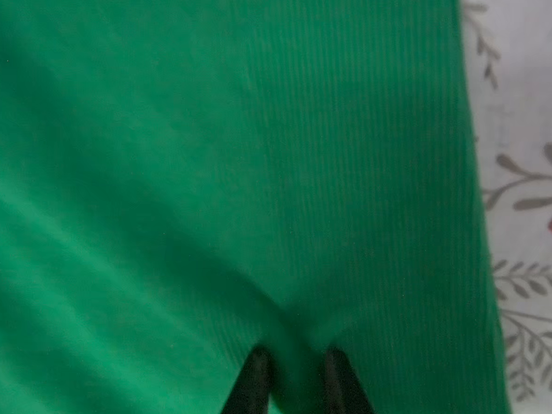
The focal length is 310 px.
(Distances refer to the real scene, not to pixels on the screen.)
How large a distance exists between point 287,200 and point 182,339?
0.06 meters

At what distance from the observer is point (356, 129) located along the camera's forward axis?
8.0cm

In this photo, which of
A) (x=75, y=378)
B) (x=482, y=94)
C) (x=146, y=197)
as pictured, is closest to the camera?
(x=482, y=94)

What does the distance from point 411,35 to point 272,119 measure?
1.57 inches

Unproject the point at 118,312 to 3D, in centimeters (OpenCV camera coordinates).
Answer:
(-4.9, 3.1, 10.4)

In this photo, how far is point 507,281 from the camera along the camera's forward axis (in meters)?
0.08

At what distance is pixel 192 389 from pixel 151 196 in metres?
0.06

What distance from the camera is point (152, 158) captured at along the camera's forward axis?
0.294ft

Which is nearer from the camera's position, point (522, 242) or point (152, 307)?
point (522, 242)

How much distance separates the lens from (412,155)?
0.260 feet

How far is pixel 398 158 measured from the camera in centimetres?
8.0

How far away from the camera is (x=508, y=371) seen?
0.289ft

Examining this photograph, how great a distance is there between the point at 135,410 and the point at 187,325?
3.8 centimetres

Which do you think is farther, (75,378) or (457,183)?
(75,378)

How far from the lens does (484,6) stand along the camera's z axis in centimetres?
6.8

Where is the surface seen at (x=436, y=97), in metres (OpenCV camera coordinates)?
(0.041, -0.026, 0.074)

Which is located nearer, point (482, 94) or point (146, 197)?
point (482, 94)

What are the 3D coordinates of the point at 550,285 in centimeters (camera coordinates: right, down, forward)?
(7.4, 2.0, 8.0)

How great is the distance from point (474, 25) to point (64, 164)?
4.46 inches

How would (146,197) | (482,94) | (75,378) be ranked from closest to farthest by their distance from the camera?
(482,94) < (146,197) < (75,378)

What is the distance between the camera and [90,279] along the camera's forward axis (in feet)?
0.34

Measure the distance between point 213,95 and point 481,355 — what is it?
10.2 centimetres

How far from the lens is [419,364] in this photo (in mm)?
92
